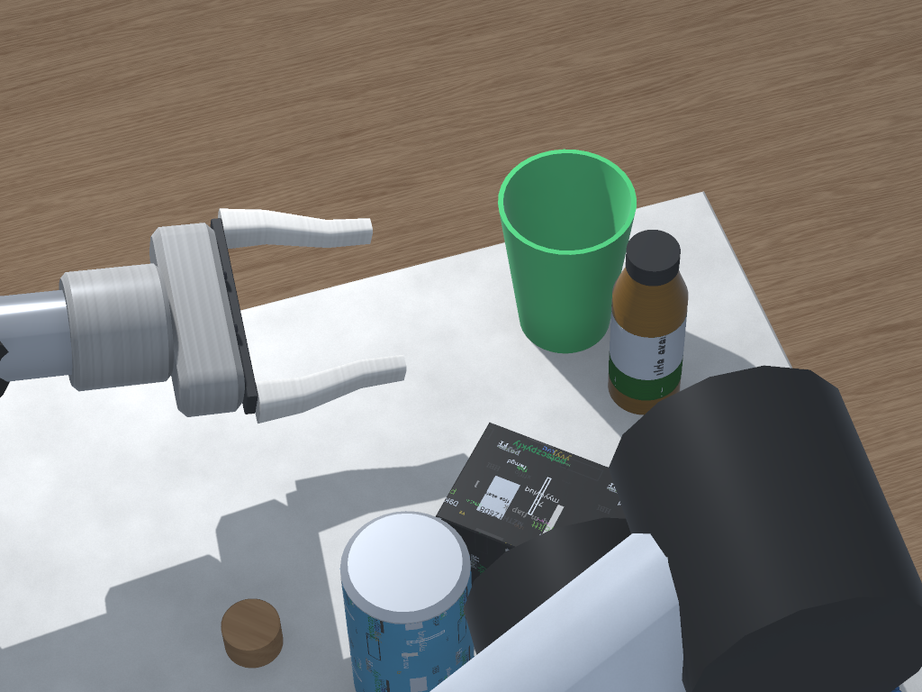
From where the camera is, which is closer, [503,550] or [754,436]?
[754,436]

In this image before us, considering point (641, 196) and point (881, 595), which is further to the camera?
point (641, 196)

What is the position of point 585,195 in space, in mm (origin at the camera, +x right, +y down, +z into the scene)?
(74, -89, 1347)

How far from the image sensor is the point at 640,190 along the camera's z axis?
2.51m

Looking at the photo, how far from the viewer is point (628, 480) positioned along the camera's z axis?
0.99 meters

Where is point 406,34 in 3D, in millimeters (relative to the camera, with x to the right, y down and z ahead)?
(-64, -365, 2665)

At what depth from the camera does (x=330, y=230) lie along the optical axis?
127.0cm

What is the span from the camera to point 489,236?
247.7 centimetres

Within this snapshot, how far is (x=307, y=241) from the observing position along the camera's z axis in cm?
127.4

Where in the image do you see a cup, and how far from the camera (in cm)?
[565,219], 136.4 cm

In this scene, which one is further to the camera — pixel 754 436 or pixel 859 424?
pixel 859 424

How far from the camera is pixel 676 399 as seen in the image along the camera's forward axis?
97.6 centimetres

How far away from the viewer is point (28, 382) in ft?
4.50

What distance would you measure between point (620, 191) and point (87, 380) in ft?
1.09

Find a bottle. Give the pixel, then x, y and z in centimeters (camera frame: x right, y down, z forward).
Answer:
[647,323], at (10.5, -1.2, 127.4)

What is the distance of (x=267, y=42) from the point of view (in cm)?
266.2

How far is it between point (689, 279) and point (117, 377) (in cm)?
38.4

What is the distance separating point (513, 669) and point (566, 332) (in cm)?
42.0

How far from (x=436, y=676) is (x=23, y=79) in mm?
1611
